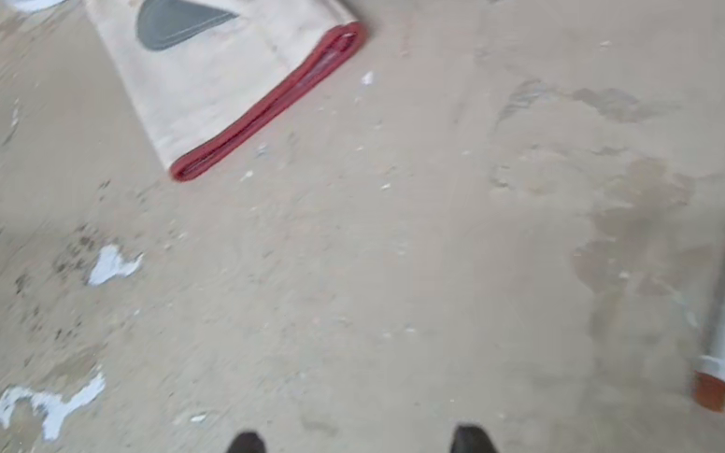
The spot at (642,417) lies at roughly 22.4 centimeters from the camera.
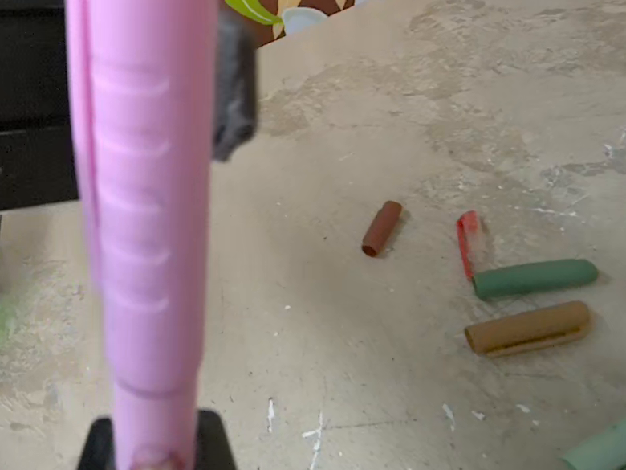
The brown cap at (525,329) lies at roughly 33.5 centimeters from the camera.
